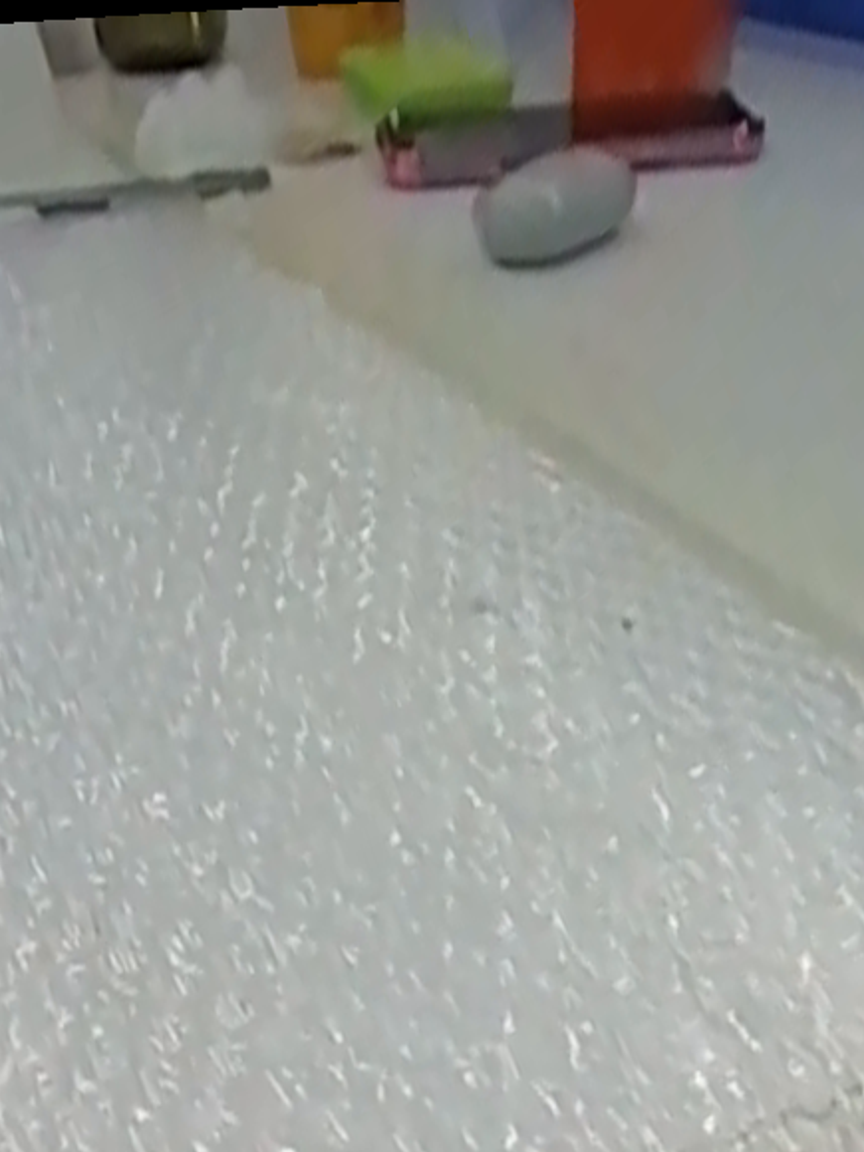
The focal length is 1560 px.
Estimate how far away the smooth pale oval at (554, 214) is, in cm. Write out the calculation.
Edges: (481, 243), (631, 168)
Physical size ≈ 5.7 cm
Apparent size = sqrt((631 - 481)^2 + (243 - 168)^2) = 168 px
Distance from the camera = focal length * physical size / apparent size = 1560 * 5.7 / 168 = 52.9 cm
